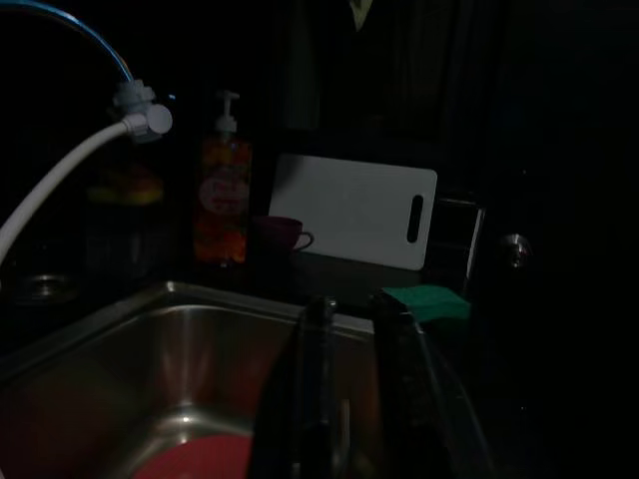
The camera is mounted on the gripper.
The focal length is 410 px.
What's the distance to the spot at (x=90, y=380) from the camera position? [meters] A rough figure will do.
0.44

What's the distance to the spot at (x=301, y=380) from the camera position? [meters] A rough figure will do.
0.07

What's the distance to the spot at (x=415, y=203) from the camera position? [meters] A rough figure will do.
0.74

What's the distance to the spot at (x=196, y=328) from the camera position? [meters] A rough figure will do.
0.55

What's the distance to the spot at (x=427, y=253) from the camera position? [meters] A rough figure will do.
0.76

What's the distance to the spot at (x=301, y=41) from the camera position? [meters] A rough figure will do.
0.71

